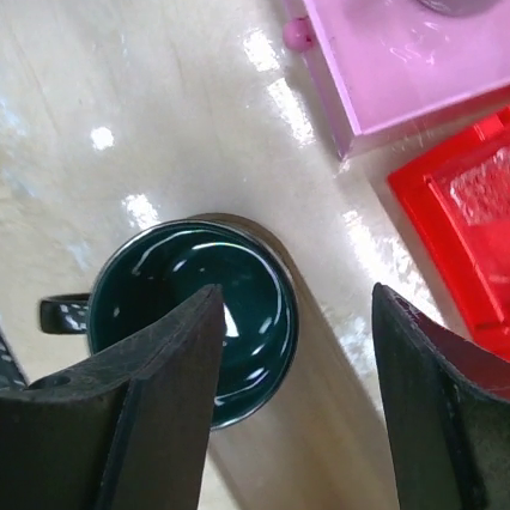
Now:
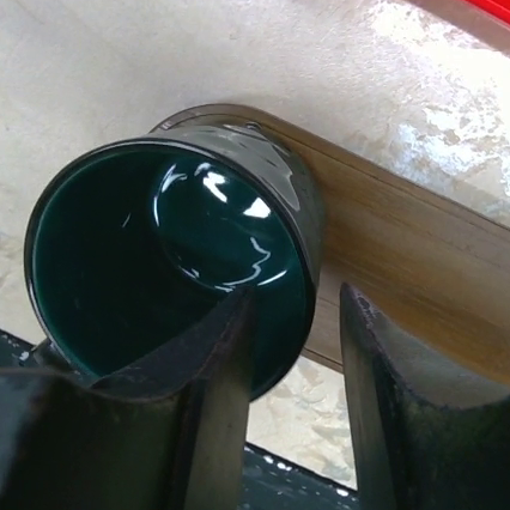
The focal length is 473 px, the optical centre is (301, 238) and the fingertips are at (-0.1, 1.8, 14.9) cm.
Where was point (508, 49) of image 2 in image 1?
[445, 316]
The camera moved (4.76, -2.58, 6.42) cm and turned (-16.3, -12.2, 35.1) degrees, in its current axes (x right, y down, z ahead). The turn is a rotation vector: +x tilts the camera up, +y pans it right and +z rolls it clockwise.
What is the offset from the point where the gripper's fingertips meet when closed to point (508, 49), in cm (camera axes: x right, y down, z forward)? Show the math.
In image 1: (445, 316)
Lens distortion: small
Corrected for the turn = (445, 316) rotated by (16.3, 12.2, -35.1) degrees = (542, 47)
Disparity in x = 542 - 508 = 34 px
Pixels from centre = 542 - 301 = 241 px
Depth = (focal length * move right - pixels from centre * move ahead) / disparity = (473 * 4.76 - 241 * 6.42) / 34 = (2251.48 - 1547.22) / 34 = 704.26 / 34 = 20.7 cm
Right of the camera = (x - centre x) * depth / focal length = (508 - 301) * 20.7 / 473 = 9.1 cm
Down from the camera = (y - centre y) * depth / focal length = (49 - 238) * 20.7 / 473 = -8.3 cm
From the fingertips = (right, down, depth) - fingertips = (9.1, -8.3, 20.7) - (-0.1, 1.8, 14.9) = (9.2, -10.1, 5.8) cm
Between the fingers? no
